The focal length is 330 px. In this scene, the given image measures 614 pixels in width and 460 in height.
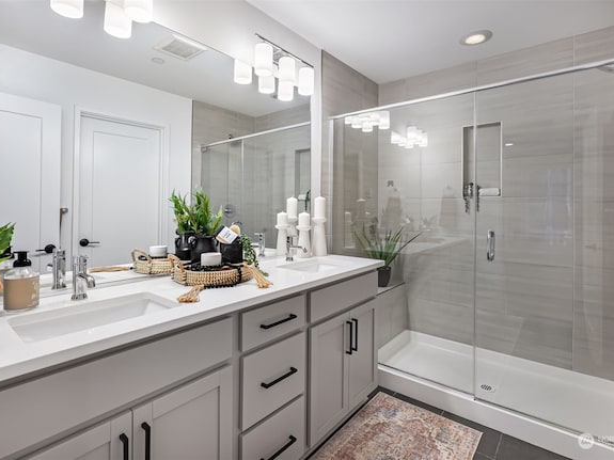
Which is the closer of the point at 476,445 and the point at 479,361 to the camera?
the point at 476,445

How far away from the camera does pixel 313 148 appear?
8.01 ft

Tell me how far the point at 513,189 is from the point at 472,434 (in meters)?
1.59

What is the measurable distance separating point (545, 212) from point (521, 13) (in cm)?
127

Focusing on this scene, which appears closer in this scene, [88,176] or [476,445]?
[88,176]

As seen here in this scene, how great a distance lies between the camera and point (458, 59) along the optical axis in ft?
8.52

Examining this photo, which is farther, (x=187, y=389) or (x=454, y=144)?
(x=454, y=144)

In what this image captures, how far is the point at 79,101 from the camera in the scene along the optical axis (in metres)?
1.32

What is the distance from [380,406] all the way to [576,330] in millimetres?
1399

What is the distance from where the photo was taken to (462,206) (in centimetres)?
246

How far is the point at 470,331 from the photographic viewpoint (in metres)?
2.55

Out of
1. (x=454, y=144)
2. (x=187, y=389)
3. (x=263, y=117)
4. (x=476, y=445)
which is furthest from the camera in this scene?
(x=454, y=144)

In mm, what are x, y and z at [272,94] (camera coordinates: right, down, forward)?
(-220, -885, 2150)

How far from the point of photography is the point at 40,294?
120cm

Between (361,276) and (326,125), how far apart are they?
126 cm

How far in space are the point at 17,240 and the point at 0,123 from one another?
0.40m

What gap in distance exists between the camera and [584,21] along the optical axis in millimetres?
2055

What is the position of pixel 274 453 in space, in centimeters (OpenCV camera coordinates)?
(-13, 91, 133)

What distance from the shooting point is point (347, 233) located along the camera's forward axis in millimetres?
2656

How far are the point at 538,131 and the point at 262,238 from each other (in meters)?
2.01

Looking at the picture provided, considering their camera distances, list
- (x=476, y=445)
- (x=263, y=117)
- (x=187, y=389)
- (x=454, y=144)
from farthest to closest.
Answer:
1. (x=454, y=144)
2. (x=263, y=117)
3. (x=476, y=445)
4. (x=187, y=389)

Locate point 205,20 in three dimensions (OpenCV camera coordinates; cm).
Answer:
(-53, -110, 175)

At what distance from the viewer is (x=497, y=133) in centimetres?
229
